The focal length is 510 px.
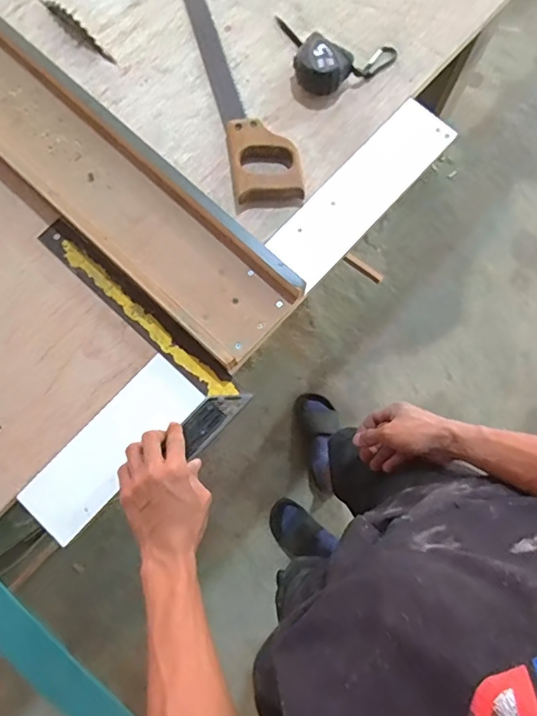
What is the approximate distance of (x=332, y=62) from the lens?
68.4 centimetres

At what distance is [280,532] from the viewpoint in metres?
1.356

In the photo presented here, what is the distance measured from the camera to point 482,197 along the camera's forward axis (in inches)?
63.45

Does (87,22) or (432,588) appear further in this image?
(87,22)

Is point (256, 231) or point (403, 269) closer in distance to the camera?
point (256, 231)

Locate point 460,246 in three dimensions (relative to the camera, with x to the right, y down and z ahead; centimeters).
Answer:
(55.9, -32.5, 152.9)

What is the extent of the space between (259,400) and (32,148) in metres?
0.913

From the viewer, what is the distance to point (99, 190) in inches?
26.21

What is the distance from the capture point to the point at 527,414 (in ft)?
4.687

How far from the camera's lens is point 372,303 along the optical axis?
152.1cm

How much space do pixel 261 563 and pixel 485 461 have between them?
94.0 centimetres

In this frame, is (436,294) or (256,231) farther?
(436,294)

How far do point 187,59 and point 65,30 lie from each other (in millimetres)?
179

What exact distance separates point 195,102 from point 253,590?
3.735ft

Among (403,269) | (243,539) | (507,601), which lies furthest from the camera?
(403,269)

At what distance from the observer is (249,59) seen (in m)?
0.733

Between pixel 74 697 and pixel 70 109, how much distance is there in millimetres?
743

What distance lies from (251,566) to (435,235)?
1116 mm

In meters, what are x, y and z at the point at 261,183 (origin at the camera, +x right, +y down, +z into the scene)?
(-0.009, -0.224, 0.666)

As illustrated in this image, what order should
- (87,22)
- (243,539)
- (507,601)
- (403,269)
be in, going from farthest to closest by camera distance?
(403,269)
(243,539)
(87,22)
(507,601)

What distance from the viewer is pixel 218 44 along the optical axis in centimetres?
73.1

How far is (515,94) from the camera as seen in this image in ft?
5.590

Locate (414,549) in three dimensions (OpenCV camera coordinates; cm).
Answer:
(12.2, 16.0, 42.8)
